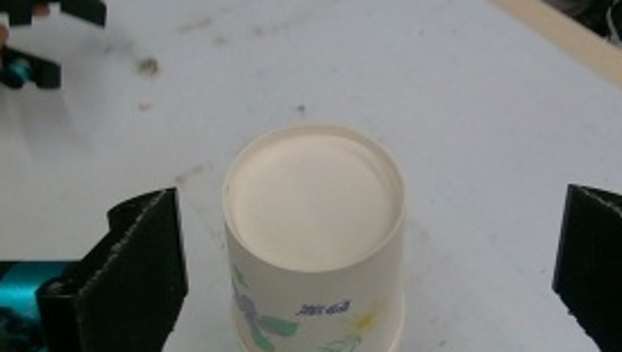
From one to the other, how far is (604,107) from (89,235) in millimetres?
429

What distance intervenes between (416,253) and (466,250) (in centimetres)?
3.5

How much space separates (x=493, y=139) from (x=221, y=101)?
0.232 metres

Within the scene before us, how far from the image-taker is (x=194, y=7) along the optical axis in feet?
1.731

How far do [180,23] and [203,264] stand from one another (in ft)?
0.931

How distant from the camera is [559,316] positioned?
0.308m

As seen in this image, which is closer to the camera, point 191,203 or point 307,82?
point 191,203

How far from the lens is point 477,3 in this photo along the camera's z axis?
517 millimetres

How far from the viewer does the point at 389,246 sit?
0.144 m

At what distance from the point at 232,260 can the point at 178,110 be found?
0.299 m

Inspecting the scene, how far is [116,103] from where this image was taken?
17.27 inches

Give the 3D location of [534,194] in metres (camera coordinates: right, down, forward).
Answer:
(0.168, 0.014, 0.367)

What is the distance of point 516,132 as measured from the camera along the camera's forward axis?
0.404 metres

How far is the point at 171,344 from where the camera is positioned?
0.300m

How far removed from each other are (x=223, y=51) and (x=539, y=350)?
0.367 metres

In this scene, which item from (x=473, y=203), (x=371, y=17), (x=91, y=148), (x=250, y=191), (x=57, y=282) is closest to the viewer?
(x=57, y=282)

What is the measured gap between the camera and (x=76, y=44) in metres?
0.493

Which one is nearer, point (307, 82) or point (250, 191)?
point (250, 191)

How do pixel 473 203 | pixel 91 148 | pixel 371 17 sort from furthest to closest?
pixel 371 17 > pixel 91 148 > pixel 473 203

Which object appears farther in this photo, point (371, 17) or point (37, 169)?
point (371, 17)

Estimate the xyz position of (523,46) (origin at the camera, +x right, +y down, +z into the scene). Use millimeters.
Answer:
(203, -124, 472)

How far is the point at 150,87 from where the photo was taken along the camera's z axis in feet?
1.477

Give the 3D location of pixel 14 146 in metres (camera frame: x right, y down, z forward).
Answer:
(-0.245, -0.024, 0.410)
